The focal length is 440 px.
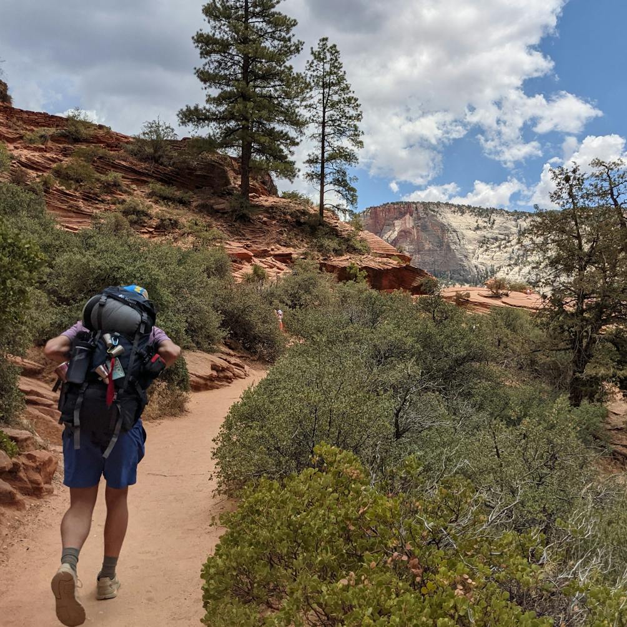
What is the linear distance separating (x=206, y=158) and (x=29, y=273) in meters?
24.5

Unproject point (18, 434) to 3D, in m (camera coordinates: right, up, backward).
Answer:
(-2.92, -1.20, -4.39)

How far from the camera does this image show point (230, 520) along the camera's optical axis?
103 inches

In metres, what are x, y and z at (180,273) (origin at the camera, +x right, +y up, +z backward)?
(-3.56, 1.08, -11.88)

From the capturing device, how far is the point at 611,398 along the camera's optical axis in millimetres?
11555

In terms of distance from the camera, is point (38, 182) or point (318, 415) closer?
point (318, 415)

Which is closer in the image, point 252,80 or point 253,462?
point 253,462

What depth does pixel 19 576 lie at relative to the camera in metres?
3.01

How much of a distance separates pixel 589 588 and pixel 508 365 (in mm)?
9906

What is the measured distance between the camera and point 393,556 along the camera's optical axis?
2.09 m

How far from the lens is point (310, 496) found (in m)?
2.52

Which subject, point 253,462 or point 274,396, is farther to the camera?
point 274,396

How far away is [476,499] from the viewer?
3285 millimetres

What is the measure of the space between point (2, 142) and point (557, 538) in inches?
1025

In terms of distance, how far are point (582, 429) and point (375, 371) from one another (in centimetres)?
516

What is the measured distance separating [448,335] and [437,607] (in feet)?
27.3

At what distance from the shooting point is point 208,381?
9570mm

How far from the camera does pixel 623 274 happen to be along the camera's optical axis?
1055cm

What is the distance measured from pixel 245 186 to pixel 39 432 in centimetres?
2190

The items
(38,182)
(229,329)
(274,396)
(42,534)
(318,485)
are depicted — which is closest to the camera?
(318,485)

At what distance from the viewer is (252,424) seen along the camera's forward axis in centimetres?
454

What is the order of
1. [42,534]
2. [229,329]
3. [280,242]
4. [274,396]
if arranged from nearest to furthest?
[42,534] < [274,396] < [229,329] < [280,242]

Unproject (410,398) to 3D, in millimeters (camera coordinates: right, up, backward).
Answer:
(1206, -1051, -5508)
